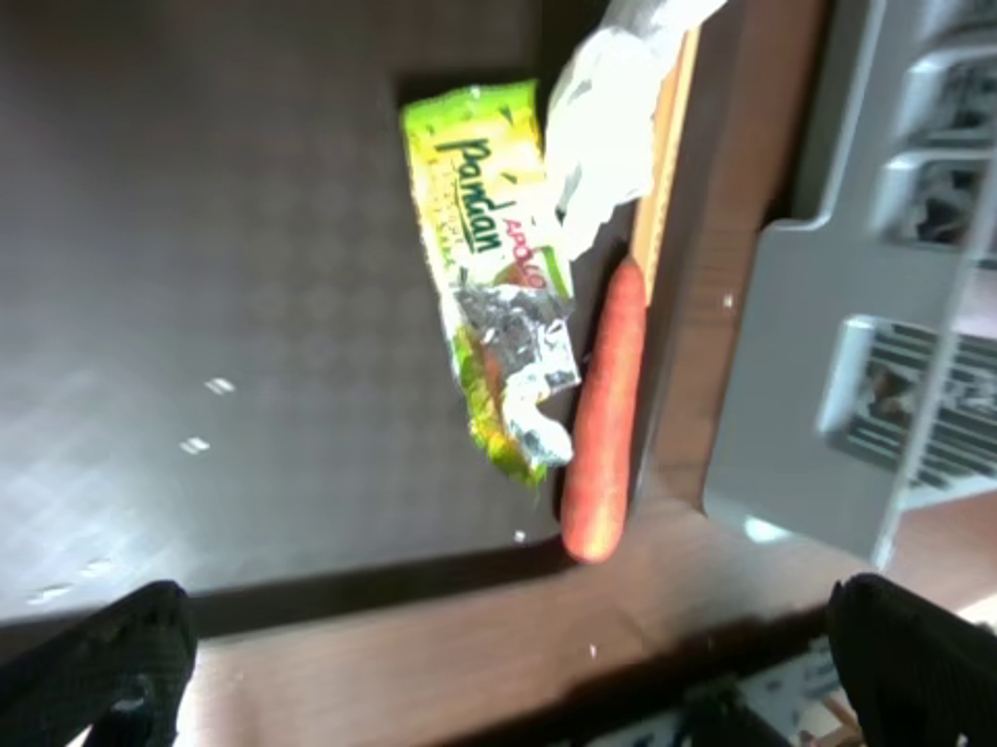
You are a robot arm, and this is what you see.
<question>Does the end effector have to travel left to line up with the wrapper at <478, 272>? Write 1 for yes and 0 for no.</question>
<answer>1</answer>
<question>Determine if the end effector, advanced 10 cm along its pointing direction, would still be short of the wrapper at <478, 272>. Write 1 for yes and 0 for no.</question>
<answer>1</answer>
